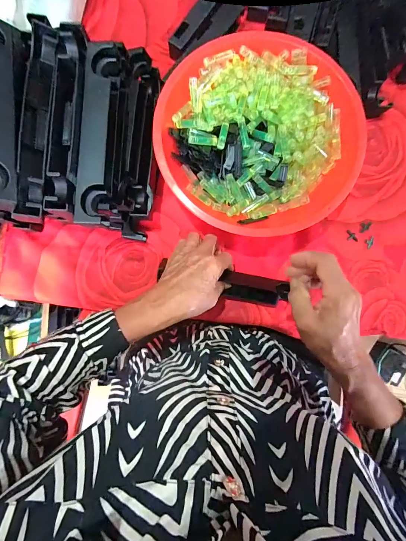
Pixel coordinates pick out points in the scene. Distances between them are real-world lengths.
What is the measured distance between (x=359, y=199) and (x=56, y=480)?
1.517 feet

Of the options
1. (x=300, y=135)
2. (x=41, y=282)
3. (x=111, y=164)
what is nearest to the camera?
(x=111, y=164)

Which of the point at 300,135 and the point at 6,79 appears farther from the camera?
the point at 300,135

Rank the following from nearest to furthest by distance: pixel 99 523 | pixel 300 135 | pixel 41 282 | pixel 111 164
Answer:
1. pixel 99 523
2. pixel 111 164
3. pixel 300 135
4. pixel 41 282

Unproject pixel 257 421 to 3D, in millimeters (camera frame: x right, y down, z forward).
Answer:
(46, 127, 242)

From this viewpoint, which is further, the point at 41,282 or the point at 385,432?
the point at 41,282

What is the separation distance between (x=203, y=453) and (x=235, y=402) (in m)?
0.075

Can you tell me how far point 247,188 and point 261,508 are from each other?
13.27 inches

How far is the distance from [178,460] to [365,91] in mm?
513

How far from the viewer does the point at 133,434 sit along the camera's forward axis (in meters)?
0.215

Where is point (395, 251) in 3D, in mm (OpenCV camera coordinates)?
(281, -28, 422)

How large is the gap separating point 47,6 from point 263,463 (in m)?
0.563

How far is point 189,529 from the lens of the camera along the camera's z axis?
16.0 cm

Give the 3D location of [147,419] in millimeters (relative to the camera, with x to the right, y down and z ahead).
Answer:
(-43, 116, 225)

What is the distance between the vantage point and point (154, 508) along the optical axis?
0.567ft

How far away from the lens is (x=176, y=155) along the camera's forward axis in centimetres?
37.4

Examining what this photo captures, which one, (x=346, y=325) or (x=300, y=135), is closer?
(x=346, y=325)

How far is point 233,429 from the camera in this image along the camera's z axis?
0.752 feet

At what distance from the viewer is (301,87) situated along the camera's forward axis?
36.3cm

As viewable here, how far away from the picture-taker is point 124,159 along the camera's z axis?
0.342 metres

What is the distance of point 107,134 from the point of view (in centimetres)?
29.8

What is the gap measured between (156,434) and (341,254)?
0.339m

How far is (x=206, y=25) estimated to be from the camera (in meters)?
0.406
